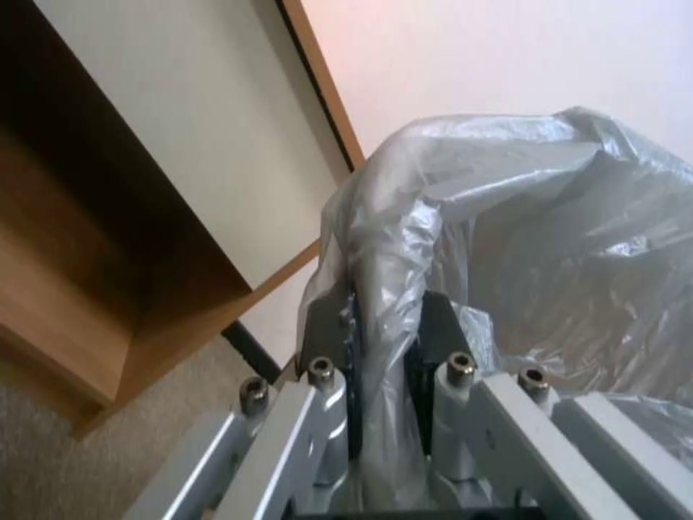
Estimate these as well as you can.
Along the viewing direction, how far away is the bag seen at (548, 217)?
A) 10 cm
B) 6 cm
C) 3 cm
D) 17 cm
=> D
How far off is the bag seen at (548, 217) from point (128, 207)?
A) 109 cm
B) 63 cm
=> B
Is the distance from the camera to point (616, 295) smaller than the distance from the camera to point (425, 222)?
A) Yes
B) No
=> B
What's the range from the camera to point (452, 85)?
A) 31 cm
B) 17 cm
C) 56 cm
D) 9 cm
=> C
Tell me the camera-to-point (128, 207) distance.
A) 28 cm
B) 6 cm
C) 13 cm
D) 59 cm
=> D
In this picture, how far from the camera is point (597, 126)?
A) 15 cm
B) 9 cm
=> A
